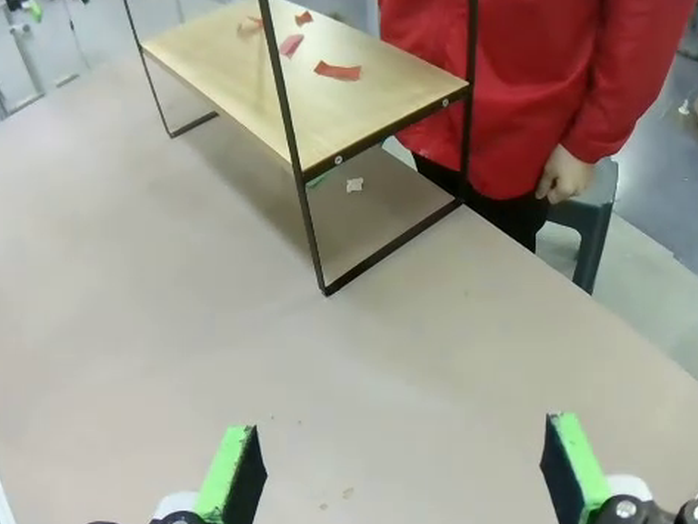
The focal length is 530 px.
### Compute the depth difference, the surface at [74, 139] minus the surface at [560, 372].
13.4 inches farther.

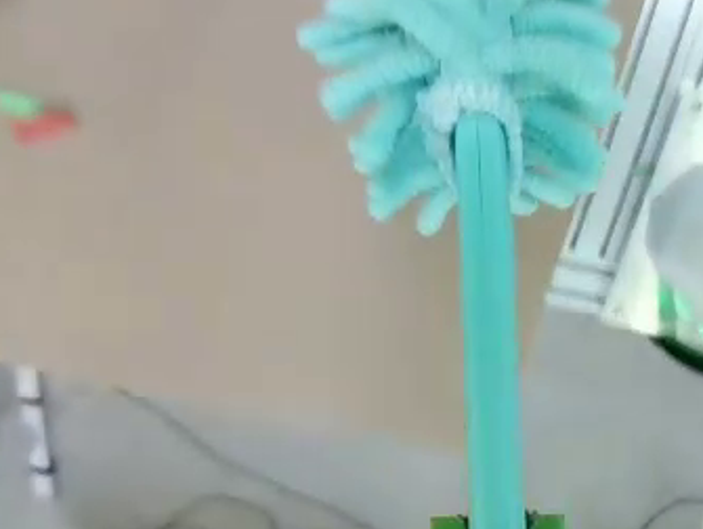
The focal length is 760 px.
### Compute the depth difference, the surface at [185, 469] minus the surface at [13, 330].
47.3 inches farther.

